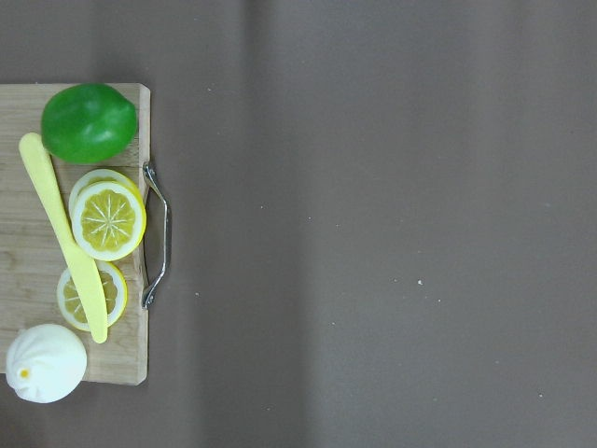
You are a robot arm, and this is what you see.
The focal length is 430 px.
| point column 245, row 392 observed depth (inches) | 13.8 |
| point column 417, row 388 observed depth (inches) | 13.1 |
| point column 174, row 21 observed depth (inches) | 13.5 |
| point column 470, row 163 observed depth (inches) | 12.7 |
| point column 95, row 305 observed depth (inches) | 13.2 |
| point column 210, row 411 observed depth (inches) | 14.0 |
